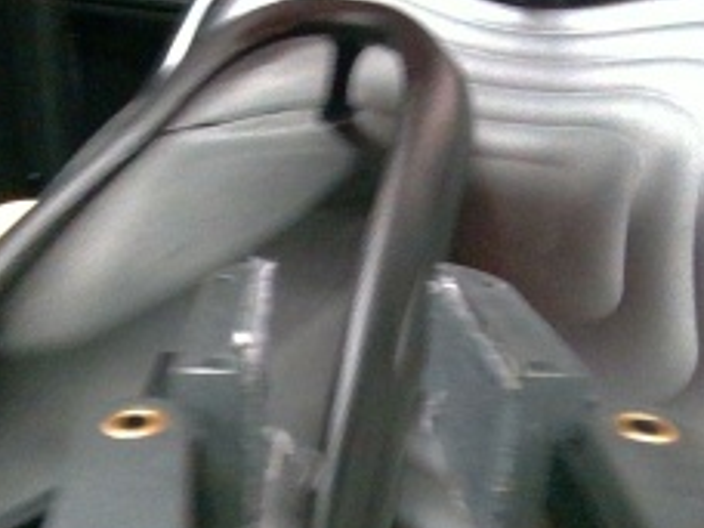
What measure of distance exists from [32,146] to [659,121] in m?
1.373

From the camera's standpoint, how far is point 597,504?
0.203 feet

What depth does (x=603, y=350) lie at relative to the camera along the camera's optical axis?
7.10 inches

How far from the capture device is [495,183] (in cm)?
22.2

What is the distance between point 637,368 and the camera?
6.97 inches

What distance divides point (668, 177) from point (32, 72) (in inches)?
53.07

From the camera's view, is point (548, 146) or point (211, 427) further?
point (548, 146)

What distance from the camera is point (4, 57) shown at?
1.263 meters

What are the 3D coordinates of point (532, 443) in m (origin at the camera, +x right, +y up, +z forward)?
(0.019, -0.019, 0.072)

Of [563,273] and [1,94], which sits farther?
[1,94]

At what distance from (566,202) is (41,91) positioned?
52.86 inches

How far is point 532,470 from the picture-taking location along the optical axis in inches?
2.85

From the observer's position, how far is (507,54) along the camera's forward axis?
0.266 meters

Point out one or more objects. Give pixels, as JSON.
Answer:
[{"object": "strap", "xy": [399, 236]}]

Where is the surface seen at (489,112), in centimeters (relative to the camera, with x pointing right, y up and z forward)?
(4.8, 5.4, 24.7)

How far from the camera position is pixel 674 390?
173 mm

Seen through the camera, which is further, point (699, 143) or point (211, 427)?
point (699, 143)

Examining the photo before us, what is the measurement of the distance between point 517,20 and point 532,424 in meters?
0.237
